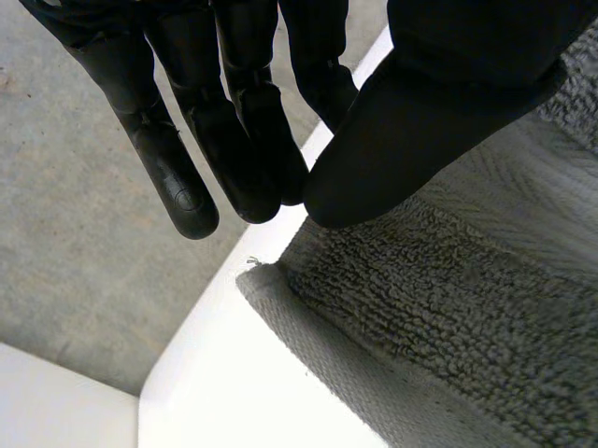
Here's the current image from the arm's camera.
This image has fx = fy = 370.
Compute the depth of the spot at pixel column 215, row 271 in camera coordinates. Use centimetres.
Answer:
64.7
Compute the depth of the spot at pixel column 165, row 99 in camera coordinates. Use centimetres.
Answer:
58.6
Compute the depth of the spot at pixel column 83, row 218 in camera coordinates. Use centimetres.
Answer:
55.9
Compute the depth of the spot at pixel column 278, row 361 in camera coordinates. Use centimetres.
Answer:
35.2
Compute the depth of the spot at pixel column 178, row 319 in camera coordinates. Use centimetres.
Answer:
63.3
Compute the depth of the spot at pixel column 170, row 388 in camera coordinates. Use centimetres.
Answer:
51.2
